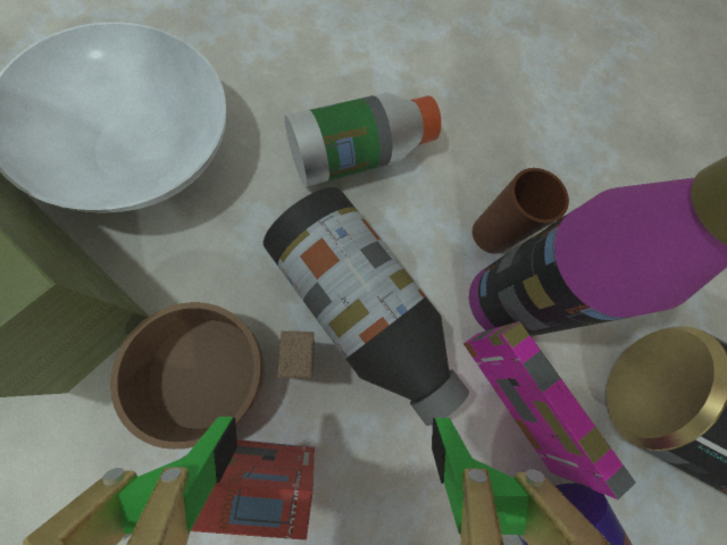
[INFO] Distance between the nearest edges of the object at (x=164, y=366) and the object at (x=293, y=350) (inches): 0.4in
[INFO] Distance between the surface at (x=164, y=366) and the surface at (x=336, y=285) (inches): 4.5in
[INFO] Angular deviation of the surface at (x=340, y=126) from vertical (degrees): 78°
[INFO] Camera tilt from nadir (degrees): 18°
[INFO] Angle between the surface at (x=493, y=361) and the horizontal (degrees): 90°
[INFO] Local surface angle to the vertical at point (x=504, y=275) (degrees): 0°
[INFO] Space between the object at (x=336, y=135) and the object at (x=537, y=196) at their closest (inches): 2.3in
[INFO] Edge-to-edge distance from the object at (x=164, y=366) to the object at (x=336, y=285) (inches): 1.3in
